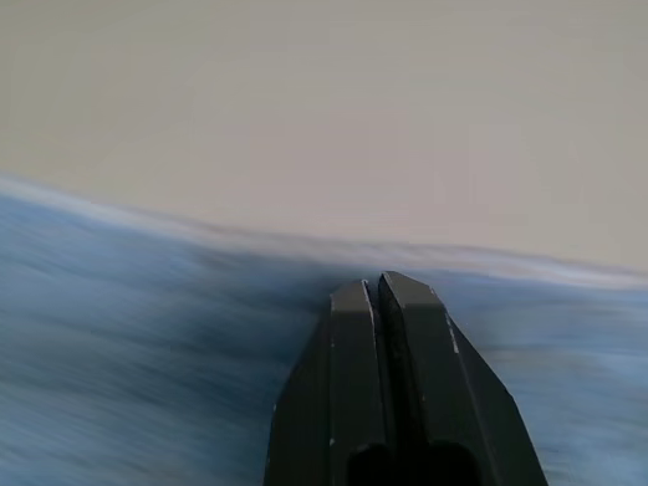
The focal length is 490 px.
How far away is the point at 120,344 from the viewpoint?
9.5 cm

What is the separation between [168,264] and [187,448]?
3.8 cm

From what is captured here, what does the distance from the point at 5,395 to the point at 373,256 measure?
0.075m

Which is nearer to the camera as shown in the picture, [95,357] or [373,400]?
[373,400]

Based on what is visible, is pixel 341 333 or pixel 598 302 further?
pixel 598 302

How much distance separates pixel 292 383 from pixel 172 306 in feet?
0.145

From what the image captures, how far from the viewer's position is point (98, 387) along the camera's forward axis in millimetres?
90

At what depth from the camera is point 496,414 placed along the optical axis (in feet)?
0.201

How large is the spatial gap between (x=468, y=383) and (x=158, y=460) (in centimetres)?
5.5

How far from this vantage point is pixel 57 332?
0.314 ft

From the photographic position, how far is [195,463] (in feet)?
0.272

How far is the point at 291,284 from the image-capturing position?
0.105 meters

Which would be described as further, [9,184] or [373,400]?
[9,184]

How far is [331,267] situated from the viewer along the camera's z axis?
0.349 feet

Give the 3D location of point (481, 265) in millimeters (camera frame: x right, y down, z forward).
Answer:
(35, 5, 109)

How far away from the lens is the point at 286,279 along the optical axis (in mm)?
105

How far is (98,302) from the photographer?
0.329 ft

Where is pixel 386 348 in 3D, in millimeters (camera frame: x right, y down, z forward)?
(9, 16, 74)

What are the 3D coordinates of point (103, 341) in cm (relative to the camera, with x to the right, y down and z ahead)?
(-4.3, 1.9, 9.5)

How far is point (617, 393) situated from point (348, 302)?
63mm
